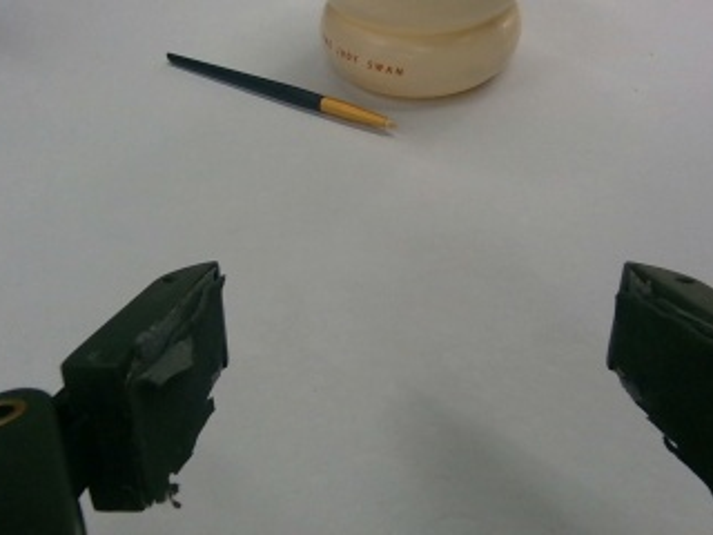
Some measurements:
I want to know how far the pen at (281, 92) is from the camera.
about 246 mm

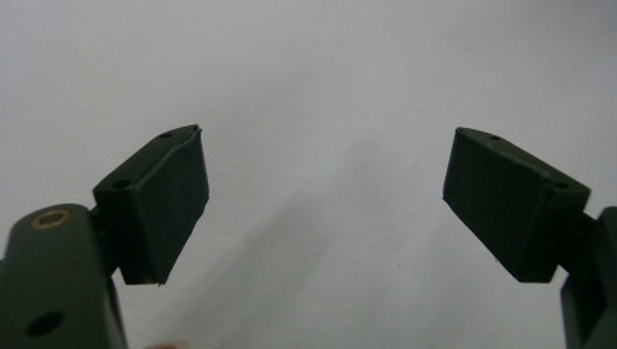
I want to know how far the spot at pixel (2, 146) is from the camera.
about 153 mm

